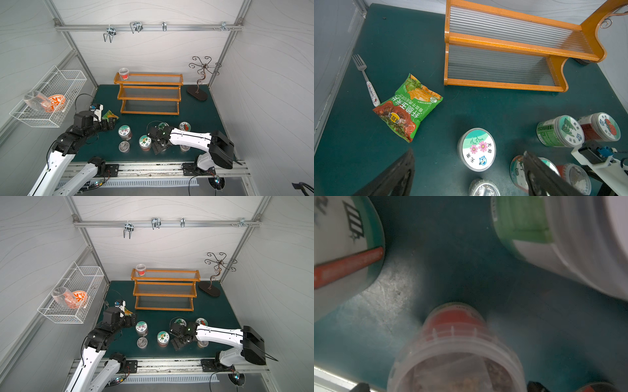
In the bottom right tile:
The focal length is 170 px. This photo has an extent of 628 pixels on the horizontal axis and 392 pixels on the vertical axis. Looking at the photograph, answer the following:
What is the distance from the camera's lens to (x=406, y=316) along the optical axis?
13.5 centimetres

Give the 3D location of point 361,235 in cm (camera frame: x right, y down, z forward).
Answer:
(-5.5, -2.8, 7.9)

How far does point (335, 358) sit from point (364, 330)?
4.1cm

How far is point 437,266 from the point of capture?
12.8 cm

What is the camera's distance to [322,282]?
5.5cm

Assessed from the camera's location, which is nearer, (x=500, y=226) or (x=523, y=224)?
(x=523, y=224)

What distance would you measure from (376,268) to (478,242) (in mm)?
74

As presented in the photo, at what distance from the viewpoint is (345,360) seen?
0.451 feet

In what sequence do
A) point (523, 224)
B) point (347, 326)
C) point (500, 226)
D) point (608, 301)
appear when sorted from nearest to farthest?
point (523, 224), point (500, 226), point (347, 326), point (608, 301)

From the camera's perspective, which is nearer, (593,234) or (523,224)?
(593,234)

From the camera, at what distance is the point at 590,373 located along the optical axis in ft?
0.571

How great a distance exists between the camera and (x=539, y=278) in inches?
5.56

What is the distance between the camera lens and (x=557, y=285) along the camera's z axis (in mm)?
145

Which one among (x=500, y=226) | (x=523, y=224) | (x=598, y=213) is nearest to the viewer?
(x=598, y=213)

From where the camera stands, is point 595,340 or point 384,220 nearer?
point 384,220

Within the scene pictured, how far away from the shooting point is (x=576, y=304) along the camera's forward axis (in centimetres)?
15.2

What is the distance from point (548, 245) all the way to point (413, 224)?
90 mm

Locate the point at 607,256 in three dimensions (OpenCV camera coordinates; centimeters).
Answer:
(3.6, -0.9, 5.2)

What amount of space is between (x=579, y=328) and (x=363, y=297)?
181 mm

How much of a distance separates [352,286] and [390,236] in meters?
0.050

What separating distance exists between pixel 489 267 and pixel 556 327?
0.077m

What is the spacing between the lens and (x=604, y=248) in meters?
0.051

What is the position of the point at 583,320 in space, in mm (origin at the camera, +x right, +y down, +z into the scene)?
(91, 21, 157)
